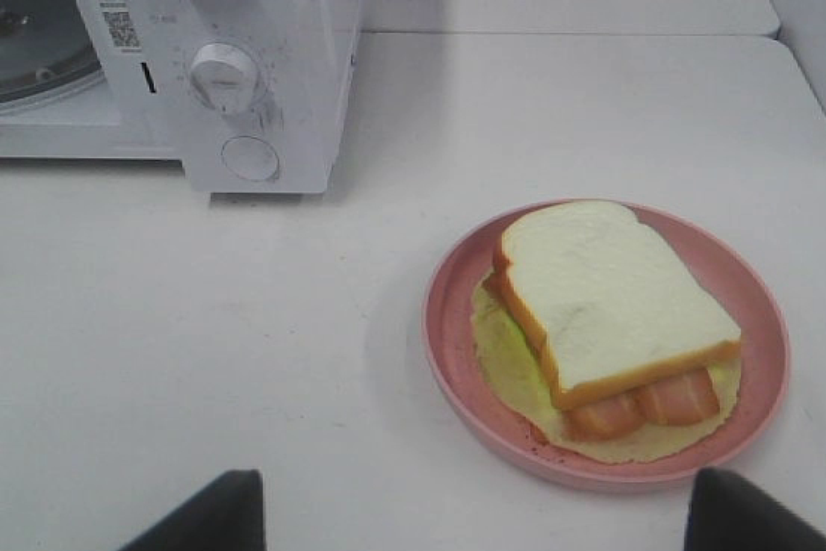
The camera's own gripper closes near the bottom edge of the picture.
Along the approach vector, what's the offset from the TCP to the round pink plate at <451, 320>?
0.328 metres.
